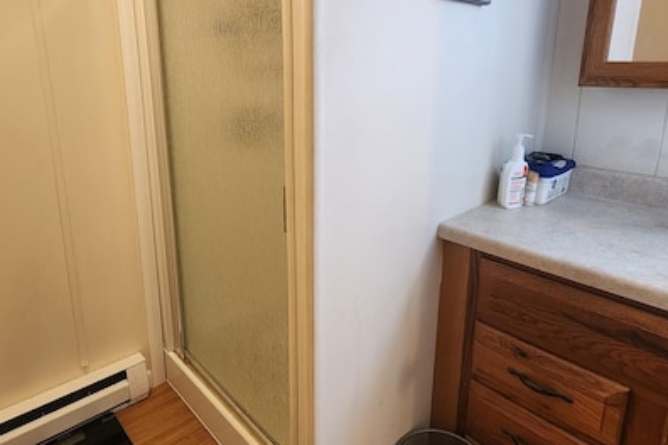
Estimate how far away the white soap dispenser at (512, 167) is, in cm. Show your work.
Opposite edges: (519, 133), (508, 209)
True size ≈ 21.2 cm
Apparent size = √((519 − 508)² + (209 − 133)²) = 77 px
Focal length ≈ 440 px
Depth = focal length × true size ÷ apparent size = 440 × 21.2 ÷ 77 = 121.1 cm
